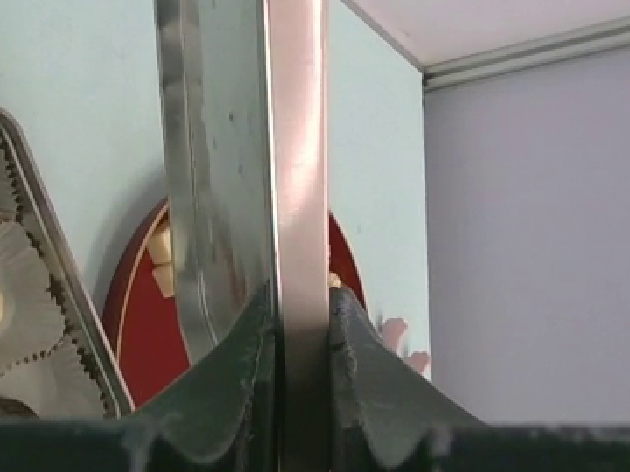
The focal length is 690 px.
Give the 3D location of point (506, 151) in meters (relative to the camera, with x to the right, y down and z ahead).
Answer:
(0.248, -0.110, 0.885)

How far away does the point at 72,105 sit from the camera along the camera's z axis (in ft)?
1.304

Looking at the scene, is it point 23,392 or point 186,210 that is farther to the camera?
point 23,392

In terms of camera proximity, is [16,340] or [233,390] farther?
[16,340]

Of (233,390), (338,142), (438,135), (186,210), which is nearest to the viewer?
(233,390)

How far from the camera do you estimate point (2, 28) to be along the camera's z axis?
0.362 m

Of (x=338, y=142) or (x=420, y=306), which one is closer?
(x=338, y=142)

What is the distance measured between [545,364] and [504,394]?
62 millimetres

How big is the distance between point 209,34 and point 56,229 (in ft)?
0.562

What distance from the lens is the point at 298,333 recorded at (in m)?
0.121

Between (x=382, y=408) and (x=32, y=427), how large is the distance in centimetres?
5.4

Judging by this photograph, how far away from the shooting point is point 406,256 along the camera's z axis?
778 millimetres

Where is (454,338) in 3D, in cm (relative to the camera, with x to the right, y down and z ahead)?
(17.9, 13.1, 88.3)

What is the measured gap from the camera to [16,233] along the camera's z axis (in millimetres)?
326

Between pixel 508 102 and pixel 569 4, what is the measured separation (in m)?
0.153

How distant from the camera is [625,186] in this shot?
0.803 metres

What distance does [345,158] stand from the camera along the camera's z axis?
67.7 cm

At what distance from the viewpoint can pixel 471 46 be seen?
87.6cm

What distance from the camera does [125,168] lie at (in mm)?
428

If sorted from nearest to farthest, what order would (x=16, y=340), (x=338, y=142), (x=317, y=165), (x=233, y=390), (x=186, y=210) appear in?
(x=233, y=390)
(x=317, y=165)
(x=186, y=210)
(x=16, y=340)
(x=338, y=142)

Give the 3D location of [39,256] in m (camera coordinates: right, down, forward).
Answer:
(-0.134, 0.010, 0.330)

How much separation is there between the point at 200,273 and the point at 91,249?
0.182 metres

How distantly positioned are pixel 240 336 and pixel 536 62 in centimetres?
84.5
